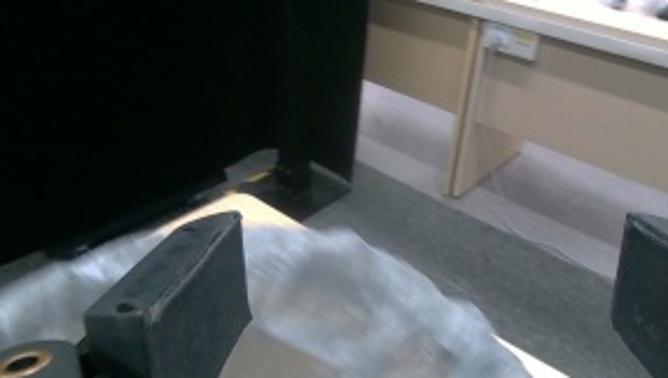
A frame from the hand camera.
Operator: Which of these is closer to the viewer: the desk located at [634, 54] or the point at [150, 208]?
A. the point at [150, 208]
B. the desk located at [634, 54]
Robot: B
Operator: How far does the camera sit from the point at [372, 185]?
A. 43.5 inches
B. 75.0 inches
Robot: B
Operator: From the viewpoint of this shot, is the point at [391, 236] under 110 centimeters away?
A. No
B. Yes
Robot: A
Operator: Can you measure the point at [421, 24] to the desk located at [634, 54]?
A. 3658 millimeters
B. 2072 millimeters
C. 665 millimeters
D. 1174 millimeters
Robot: C
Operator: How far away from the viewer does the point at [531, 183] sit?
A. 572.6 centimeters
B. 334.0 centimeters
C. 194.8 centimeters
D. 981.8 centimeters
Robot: C
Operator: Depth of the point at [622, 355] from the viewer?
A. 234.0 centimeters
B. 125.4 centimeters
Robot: B
